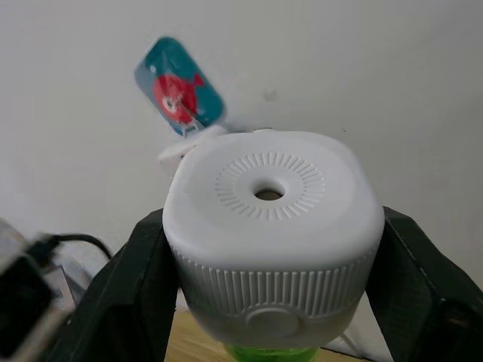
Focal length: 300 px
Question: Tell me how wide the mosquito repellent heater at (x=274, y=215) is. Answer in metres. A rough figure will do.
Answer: 0.05 m

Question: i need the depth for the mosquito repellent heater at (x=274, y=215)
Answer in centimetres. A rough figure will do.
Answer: 7 cm

